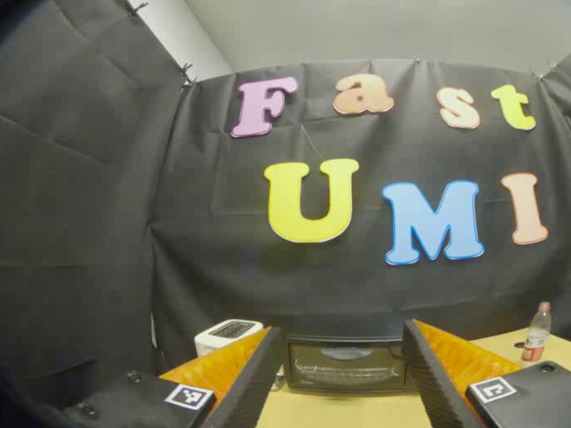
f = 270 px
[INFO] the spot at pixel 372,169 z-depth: 91.9 cm
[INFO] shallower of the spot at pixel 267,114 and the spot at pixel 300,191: the spot at pixel 300,191
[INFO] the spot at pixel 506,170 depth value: 76.3 cm
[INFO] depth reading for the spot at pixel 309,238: 91.0 cm
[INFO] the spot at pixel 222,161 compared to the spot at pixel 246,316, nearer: the spot at pixel 246,316
